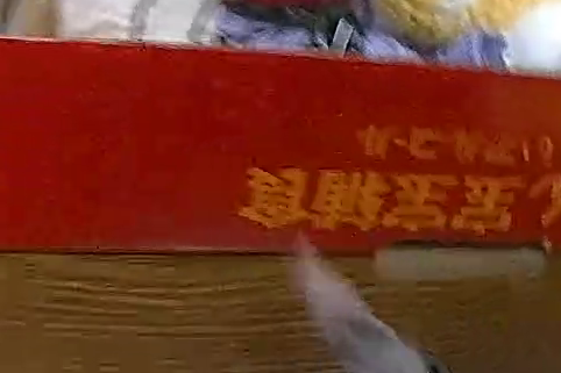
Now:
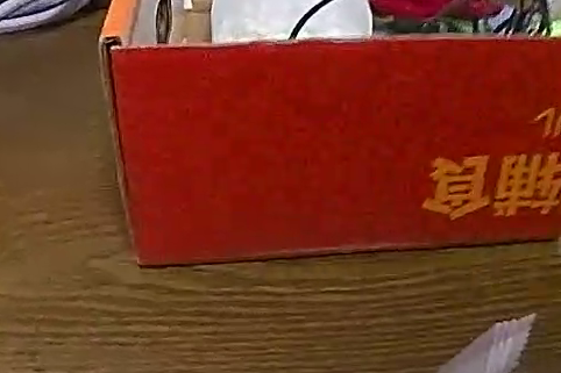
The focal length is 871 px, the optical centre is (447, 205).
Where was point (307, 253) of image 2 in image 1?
[122, 250]
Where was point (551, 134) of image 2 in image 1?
[374, 153]
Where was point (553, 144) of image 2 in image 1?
[375, 163]
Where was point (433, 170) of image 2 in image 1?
[251, 179]
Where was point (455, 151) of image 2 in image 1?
[275, 163]
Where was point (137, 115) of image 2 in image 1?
out of view
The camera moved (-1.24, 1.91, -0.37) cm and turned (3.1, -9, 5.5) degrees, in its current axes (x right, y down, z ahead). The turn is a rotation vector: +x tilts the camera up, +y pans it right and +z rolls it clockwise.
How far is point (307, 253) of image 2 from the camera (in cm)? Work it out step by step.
In image 1: (122, 250)
Lens distortion: too large to triangulate
Estimated depth ~ 25.4 cm
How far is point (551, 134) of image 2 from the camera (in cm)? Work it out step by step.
In image 1: (374, 153)
Lens distortion: small
Without the rotation = (374, 153) rotated by (-3.1, 9, -5.5) degrees = (509, 201)
Disparity in y = 201 - 134 = 67 px
Pixels from centre = 201 - 205 = -4 px
Depth = (focal length * move down - pixels from centre * move ahead) / disparity = (871 * 1.91 - (-4) * (-0.37)) / 67 = (1663.61 - 1.48) / 67 = 1662.13 / 67 = 24.8 cm
